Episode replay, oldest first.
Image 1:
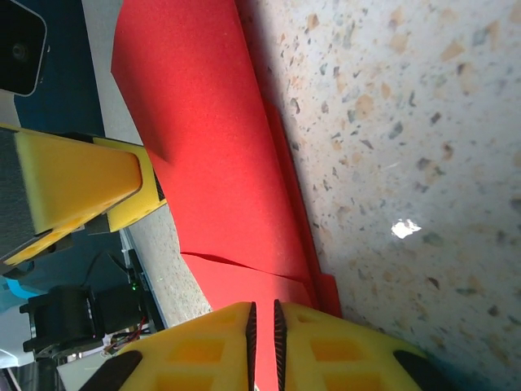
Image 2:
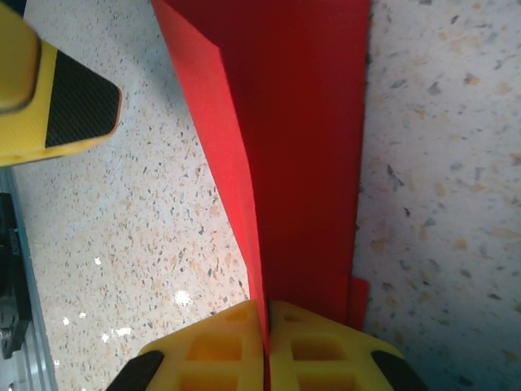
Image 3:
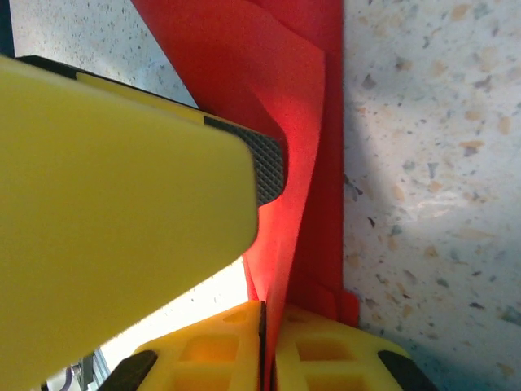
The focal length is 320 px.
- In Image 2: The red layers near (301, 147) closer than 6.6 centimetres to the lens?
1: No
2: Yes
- 1
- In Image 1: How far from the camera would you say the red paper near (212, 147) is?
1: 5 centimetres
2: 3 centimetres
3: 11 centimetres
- 3
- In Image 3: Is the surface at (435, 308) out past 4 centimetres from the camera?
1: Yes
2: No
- 1
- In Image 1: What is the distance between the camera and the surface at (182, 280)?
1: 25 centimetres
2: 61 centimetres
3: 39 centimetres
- 1
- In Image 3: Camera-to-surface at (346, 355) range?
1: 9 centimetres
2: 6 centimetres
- 2
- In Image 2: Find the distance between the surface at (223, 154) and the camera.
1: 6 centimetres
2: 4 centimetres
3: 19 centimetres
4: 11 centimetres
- 4
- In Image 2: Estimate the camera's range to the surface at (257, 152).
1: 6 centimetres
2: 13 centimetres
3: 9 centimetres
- 3
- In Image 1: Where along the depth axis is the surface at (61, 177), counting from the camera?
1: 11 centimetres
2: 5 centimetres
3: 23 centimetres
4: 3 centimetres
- 1
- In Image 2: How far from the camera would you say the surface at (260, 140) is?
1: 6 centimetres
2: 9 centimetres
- 2
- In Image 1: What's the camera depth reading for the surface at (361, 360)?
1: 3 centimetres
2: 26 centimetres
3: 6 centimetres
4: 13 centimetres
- 3
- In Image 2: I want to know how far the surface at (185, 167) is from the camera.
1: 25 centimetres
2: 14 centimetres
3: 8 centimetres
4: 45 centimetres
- 2
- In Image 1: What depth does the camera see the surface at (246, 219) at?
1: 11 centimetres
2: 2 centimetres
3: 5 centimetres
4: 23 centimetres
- 1
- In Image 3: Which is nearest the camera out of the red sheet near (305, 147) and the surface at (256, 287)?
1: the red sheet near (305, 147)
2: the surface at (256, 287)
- 1
